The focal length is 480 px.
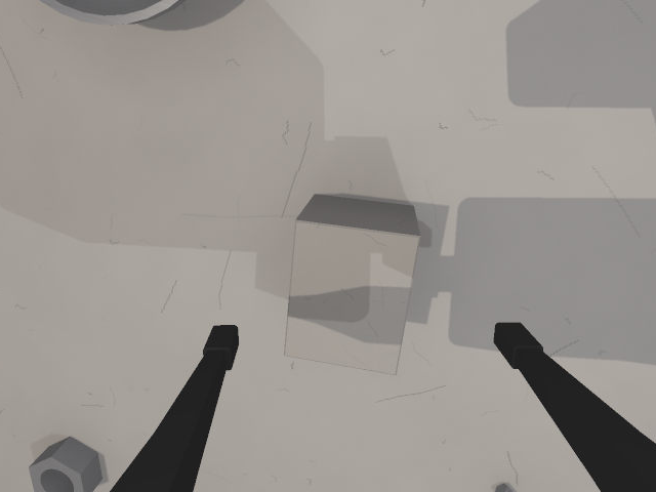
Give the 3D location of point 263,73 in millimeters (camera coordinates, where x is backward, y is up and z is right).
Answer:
(-192, 70, -26)

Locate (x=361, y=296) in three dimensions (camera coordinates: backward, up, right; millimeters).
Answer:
(-167, -18, 11)

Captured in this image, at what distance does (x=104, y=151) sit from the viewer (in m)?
0.210

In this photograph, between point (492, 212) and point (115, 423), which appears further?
point (115, 423)

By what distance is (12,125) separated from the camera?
21.2 centimetres

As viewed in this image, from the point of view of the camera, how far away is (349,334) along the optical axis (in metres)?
0.172

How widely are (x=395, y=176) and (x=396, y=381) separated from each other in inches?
3.80

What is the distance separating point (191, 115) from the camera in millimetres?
201

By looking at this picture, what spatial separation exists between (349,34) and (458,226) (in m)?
0.088

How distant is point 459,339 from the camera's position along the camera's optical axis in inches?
8.55

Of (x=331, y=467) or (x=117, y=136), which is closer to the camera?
(x=117, y=136)

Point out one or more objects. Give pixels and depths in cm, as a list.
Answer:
- block [351,282]: 16.6 cm
- nut [69,462]: 25.0 cm

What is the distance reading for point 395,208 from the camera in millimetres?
193

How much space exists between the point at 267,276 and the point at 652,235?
0.156 m

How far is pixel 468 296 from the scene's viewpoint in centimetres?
21.1

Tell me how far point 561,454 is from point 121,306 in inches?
8.67

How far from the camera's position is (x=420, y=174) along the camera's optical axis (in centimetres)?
19.7

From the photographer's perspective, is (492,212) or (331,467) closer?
(492,212)
